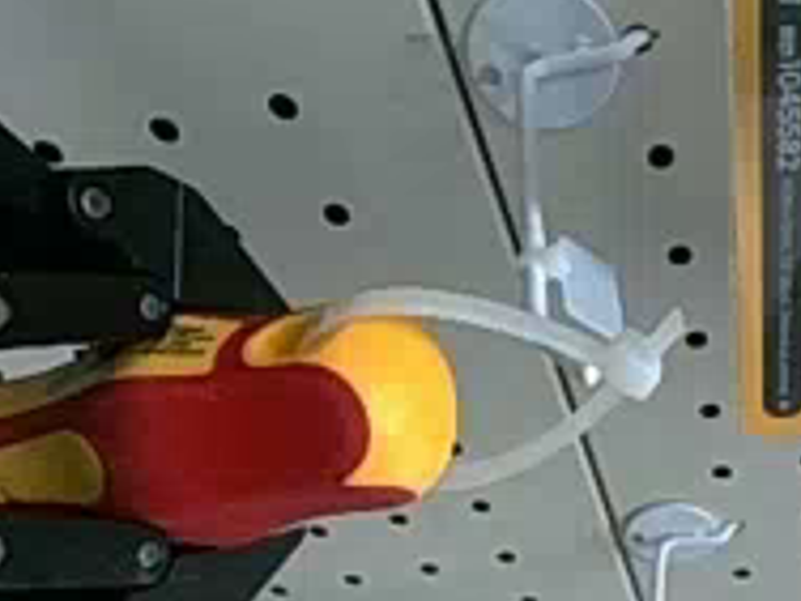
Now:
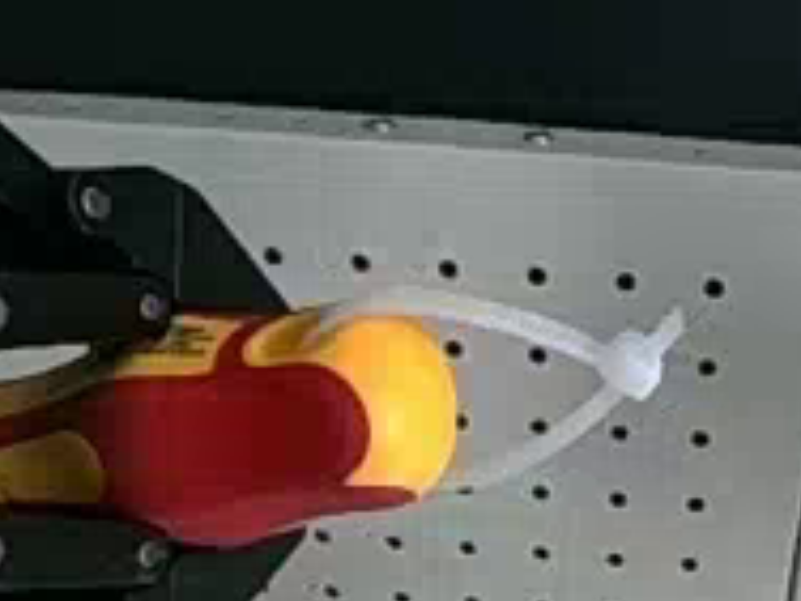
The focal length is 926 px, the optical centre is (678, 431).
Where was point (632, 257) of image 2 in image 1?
[151, 91]
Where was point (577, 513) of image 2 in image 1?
hidden
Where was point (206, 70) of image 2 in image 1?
out of view
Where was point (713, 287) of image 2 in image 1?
[288, 102]
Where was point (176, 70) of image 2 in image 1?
out of view
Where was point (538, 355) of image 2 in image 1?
hidden
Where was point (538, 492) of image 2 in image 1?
hidden
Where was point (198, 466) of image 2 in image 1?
on the gripper
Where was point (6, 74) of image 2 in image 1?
out of view
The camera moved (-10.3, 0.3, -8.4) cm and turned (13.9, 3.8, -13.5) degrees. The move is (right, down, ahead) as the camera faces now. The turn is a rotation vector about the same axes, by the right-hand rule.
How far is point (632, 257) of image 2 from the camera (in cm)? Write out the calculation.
In image 1: (151, 91)
Lens distortion: small
Corrected for the turn = (151, 91) rotated by (-13.9, -3.8, 13.5) degrees = (175, 206)
Disparity in x = 175 - 632 = -457 px
Pixels from centre = 175 - 678 = -503 px
Depth = (focal length * move right - pixels from centre * move ahead) / disparity = (926 * (-10.3) - (-503) * (-8.4)) / (-457) = (-9537.8 - 4225.2) / (-457) = -13763 / (-457) = 30.1 cm
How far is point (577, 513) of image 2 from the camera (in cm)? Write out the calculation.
In image 1: hidden, so can't triangulate
Estimated depth: about 35.4 cm
